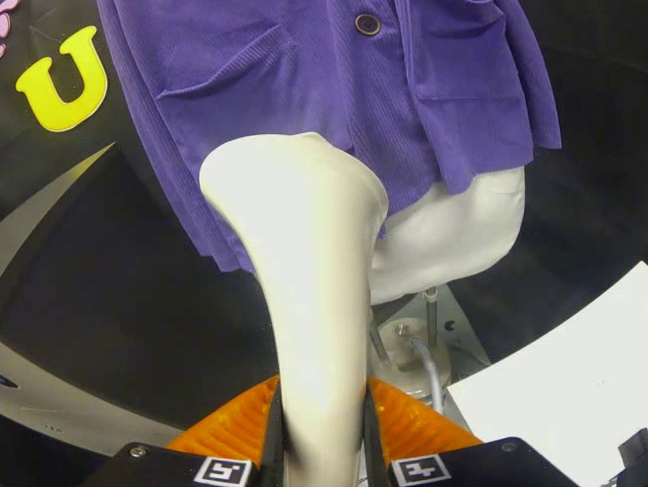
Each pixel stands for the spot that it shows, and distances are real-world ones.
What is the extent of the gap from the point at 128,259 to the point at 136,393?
0.162 meters

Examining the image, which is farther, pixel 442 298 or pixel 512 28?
pixel 442 298

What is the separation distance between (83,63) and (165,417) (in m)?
0.945

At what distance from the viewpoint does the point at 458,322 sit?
3.642 feet

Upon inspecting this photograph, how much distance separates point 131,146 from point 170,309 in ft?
2.112

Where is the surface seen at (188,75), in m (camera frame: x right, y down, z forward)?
(-0.114, -0.162, 0.221)

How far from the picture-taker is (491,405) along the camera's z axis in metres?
0.391

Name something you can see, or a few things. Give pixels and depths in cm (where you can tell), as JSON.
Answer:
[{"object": "thin cable", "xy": [436, 382]}, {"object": "dark screen", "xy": [72, 308], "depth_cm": 19.8}, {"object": "white sheet", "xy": [588, 388]}, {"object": "purple short-sleeved shirt", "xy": [311, 39], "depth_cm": 21.4}, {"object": "white mannequin torso", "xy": [459, 229], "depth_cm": 32.3}, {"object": "cream garment steamer", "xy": [311, 289], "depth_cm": 12.1}]

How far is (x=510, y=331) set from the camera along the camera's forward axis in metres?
1.059

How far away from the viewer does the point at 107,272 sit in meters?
0.262

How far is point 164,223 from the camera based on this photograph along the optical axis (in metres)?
0.427

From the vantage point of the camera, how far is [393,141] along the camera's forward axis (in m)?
0.260

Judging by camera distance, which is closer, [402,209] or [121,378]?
[121,378]

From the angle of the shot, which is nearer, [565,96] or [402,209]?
[402,209]

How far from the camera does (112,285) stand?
0.264 meters

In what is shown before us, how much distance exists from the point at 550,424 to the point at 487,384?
0.148m

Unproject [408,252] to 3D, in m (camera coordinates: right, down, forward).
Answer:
(0.090, 0.012, 0.339)

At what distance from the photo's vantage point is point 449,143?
248 millimetres
